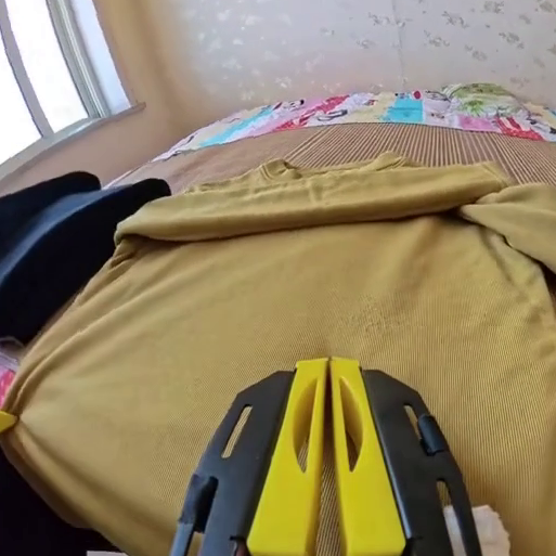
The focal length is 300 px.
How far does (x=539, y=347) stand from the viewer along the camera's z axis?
146 millimetres

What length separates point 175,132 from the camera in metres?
1.905

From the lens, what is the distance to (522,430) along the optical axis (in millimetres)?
108

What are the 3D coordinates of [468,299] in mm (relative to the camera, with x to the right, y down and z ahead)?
(136, 9, 193)

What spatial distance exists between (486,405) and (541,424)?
0.110ft

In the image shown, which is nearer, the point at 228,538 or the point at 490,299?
the point at 228,538

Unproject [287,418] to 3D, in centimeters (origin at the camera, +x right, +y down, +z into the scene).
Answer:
(0.2, 4.2, 8.5)

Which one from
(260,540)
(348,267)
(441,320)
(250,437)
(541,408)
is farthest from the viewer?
(348,267)

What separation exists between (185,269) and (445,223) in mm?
270

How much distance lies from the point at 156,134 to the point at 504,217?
2.023 m

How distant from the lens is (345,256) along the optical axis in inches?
10.53

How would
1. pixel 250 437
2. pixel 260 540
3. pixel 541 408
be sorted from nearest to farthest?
1. pixel 260 540
2. pixel 250 437
3. pixel 541 408

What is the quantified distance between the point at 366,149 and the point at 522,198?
399 mm

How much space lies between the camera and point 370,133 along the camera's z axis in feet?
2.340

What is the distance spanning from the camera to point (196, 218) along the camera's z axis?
365mm

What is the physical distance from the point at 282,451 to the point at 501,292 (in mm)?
210

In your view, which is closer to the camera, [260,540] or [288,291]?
[260,540]

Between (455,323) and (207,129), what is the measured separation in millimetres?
1581

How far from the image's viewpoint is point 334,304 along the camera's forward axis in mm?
221

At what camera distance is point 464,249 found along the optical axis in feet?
0.804

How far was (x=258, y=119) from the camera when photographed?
4.370ft

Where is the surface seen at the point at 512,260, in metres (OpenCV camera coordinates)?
(0.199, -0.029, 0.221)

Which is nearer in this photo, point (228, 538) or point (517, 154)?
point (228, 538)
